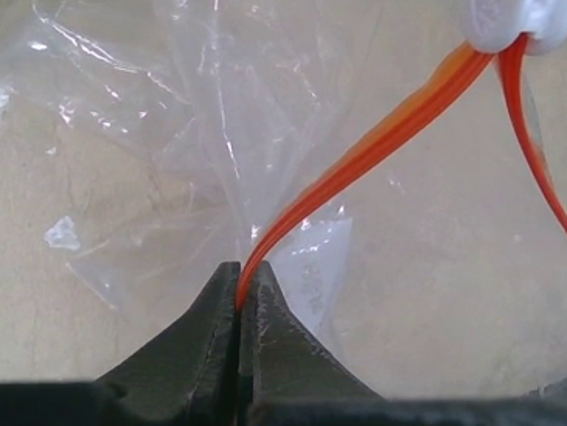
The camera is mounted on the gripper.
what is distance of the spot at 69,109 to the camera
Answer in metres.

The depth of the spot at 69,109 is 0.290 metres.

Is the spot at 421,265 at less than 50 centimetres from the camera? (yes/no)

yes

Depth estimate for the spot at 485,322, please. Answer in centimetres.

The spot at 485,322 lies at roughly 36.2 centimetres from the camera.

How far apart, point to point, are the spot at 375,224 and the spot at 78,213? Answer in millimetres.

Straight-line distance, the spot at 375,224 to the spot at 78,213: 157 millimetres.

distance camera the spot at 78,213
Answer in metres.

The z-distance from the camera to the spot at 78,213 is 0.300 metres.

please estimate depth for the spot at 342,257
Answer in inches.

Measured from the camera, the spot at 342,257 is 13.2 inches away.

